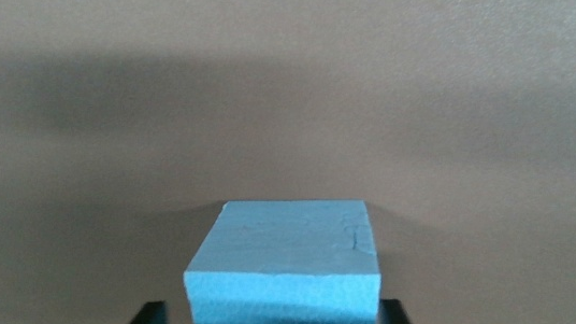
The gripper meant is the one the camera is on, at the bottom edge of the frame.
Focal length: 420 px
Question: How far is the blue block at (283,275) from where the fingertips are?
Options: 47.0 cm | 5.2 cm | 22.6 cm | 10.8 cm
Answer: 5.2 cm

